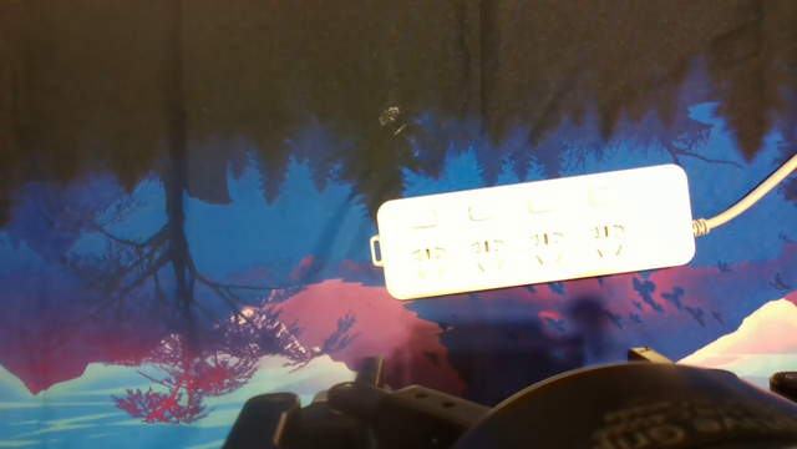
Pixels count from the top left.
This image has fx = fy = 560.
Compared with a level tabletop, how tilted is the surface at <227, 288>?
~0°
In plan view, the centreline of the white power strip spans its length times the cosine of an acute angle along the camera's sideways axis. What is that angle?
~7°
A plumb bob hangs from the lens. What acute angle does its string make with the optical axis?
~1°
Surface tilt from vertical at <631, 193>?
~87°
